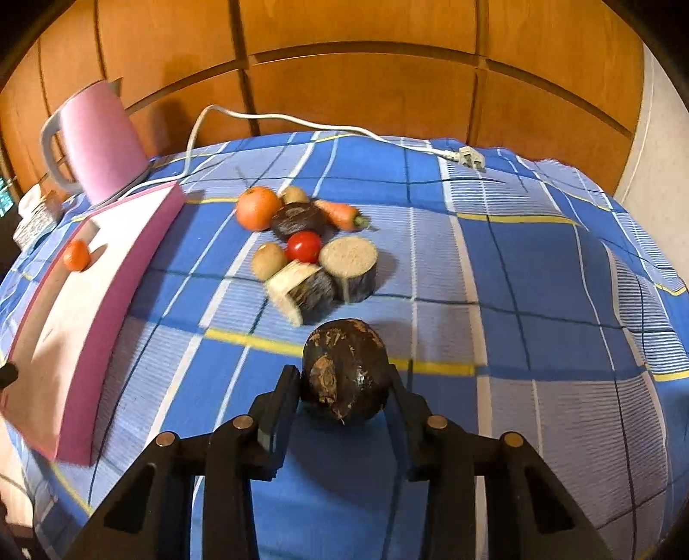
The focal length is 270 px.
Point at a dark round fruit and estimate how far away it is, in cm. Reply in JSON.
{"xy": [345, 378], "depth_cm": 9.8}
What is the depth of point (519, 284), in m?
0.17
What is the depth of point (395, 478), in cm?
9.9
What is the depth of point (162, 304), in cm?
17.1
